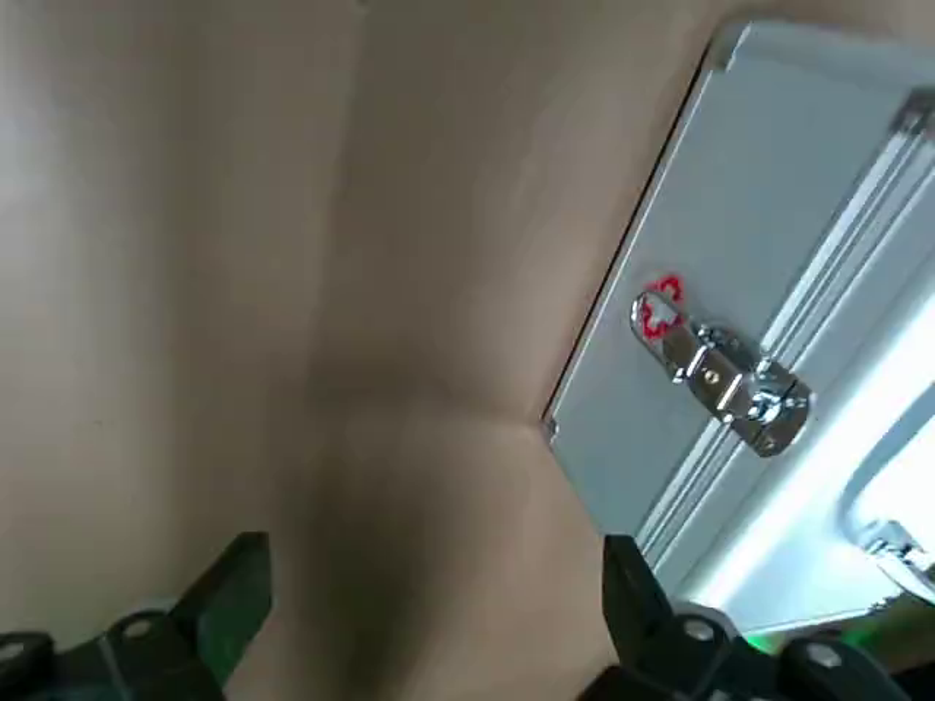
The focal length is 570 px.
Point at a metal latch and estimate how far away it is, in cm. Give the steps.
Pixel: (723, 371)
Endpoints: (693, 395), (743, 336)
Apparent size = sqrt((743 - 693)**2 + (395 - 336)**2) = 77 px
Actual size ~ 3.2 cm
Depth = focal length * actual size / apparent size = 570 * 3.2 / 77 = 23.7 cm
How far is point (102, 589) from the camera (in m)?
0.34
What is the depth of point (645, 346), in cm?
28.0
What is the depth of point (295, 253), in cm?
25.7
